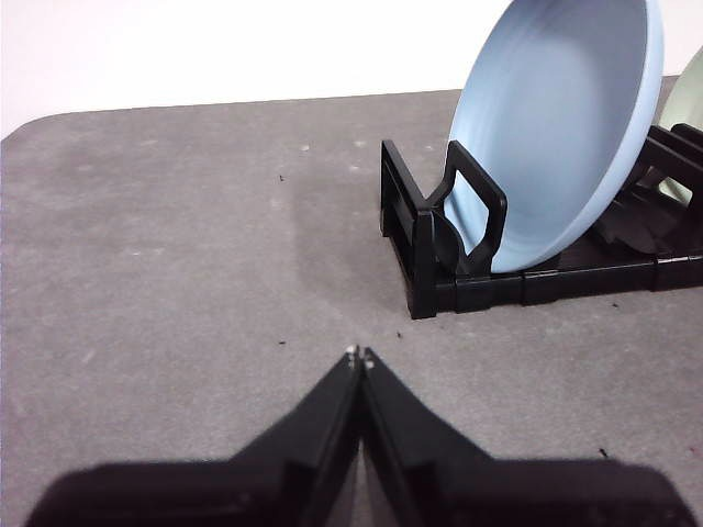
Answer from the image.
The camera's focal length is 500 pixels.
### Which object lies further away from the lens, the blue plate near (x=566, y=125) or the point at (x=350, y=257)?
The point at (x=350, y=257)

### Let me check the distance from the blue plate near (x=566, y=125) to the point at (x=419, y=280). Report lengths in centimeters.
About 13.6 cm

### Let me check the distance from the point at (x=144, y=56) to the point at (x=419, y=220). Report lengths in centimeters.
About 58.4 cm

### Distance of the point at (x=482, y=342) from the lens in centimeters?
About 30.2 cm

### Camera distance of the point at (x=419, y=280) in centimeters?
About 31.1 cm

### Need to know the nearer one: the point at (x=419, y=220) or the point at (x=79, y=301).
The point at (x=419, y=220)

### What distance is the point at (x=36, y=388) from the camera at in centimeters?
About 27.8 cm

